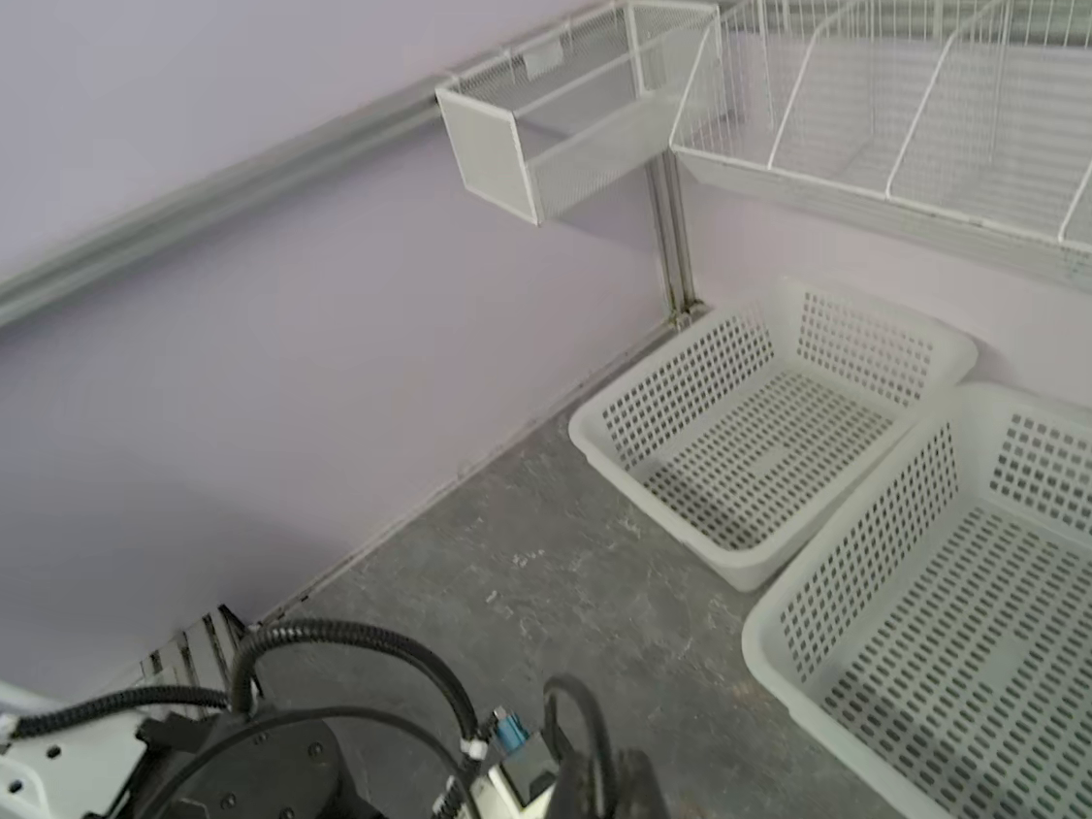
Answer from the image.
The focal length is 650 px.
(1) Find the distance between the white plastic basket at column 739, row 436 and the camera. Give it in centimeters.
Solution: About 75.7 cm.
